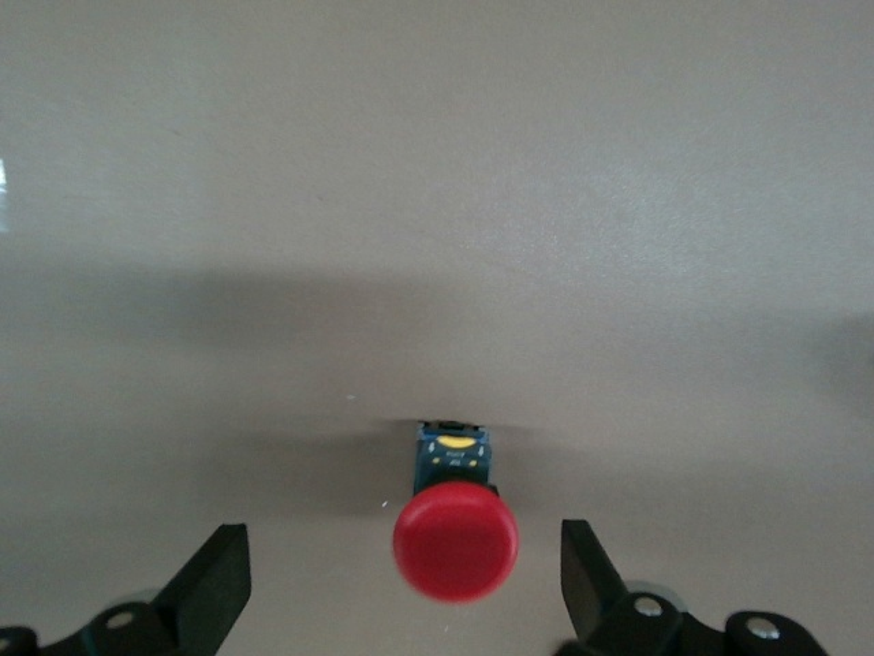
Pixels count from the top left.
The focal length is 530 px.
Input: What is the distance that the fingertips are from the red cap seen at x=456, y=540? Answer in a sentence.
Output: Measured at the fingertips, my distance to the red cap seen at x=456, y=540 is 15mm.
